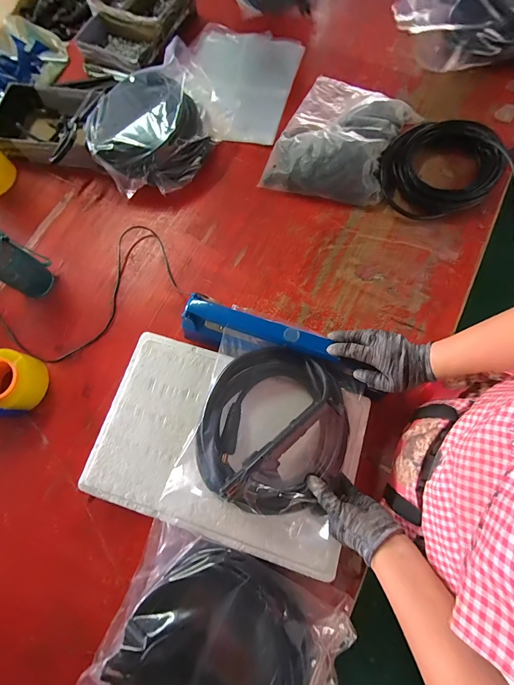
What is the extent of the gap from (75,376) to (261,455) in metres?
0.40

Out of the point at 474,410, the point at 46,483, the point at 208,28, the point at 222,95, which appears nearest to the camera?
the point at 474,410

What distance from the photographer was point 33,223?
728 mm

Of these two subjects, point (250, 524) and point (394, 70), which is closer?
point (250, 524)

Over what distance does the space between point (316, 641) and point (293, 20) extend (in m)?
1.27

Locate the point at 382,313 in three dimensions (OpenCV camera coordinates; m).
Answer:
(0.251, -0.057, 0.623)

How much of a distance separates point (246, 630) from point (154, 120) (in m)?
0.91

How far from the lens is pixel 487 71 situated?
74.3 centimetres

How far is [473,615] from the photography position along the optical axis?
220mm

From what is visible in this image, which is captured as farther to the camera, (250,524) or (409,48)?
(409,48)

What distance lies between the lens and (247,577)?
438 mm

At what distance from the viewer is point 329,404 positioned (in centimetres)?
47.4

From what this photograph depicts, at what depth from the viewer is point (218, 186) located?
0.74 meters

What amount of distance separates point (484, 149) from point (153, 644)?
1.05 meters

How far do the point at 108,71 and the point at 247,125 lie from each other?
0.40 m

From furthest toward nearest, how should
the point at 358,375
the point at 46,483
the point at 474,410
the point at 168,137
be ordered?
the point at 168,137
the point at 46,483
the point at 358,375
the point at 474,410

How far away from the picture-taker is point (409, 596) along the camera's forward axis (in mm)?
321

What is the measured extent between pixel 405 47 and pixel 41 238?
991 millimetres

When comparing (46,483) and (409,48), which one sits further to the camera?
(409,48)

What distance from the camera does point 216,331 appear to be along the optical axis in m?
0.56

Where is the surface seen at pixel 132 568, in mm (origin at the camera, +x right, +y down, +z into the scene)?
(-205, 371, 512)

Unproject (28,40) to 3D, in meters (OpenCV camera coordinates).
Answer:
(-0.630, -0.831, 0.859)

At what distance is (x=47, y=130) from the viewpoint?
2.597 feet
